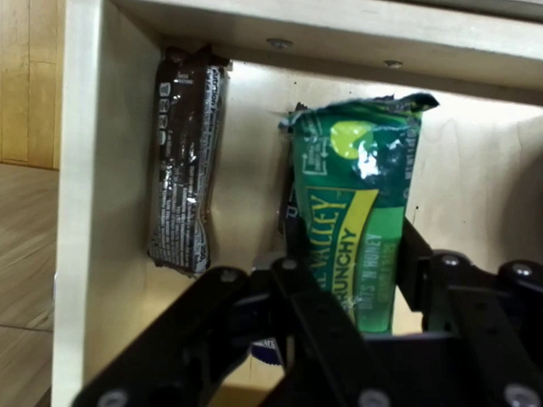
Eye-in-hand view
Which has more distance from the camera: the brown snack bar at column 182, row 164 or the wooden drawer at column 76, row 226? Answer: the brown snack bar
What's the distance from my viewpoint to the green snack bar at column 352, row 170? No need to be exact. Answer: 14 cm
